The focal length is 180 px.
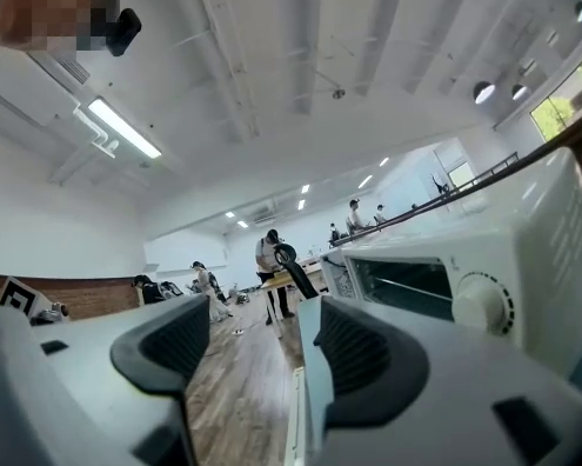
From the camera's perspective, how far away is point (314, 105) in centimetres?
288.4

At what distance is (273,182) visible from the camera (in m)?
2.953

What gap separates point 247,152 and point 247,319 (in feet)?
10.644

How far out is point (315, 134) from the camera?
3.060m

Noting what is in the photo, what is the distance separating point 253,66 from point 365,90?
2521 mm

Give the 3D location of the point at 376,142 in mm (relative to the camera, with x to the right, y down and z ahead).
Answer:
(1720, -1683, 3068)

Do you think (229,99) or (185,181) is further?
(185,181)

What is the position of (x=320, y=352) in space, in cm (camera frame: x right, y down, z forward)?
(9.1, 34.2, 47.2)

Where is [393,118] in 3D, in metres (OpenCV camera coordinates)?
(2.278, -2.342, 3.124)

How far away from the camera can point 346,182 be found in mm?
5136

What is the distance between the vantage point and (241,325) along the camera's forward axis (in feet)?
9.951

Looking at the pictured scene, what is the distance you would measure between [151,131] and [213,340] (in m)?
3.452

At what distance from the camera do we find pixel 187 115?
200.7 cm

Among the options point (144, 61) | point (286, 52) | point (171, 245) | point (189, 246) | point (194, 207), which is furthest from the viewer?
point (189, 246)

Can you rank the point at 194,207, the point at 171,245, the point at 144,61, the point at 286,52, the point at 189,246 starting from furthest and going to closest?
the point at 189,246 > the point at 171,245 > the point at 194,207 > the point at 286,52 > the point at 144,61

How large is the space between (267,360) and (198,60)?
11.628 feet

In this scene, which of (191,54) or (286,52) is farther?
(286,52)

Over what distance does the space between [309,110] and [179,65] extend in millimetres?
2392

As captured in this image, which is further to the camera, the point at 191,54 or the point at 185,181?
the point at 185,181

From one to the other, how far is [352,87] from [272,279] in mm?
3930

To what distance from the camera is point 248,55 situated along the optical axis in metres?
1.607

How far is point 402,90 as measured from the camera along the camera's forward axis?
126.71 inches

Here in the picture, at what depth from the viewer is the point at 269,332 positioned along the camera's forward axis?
2451 mm
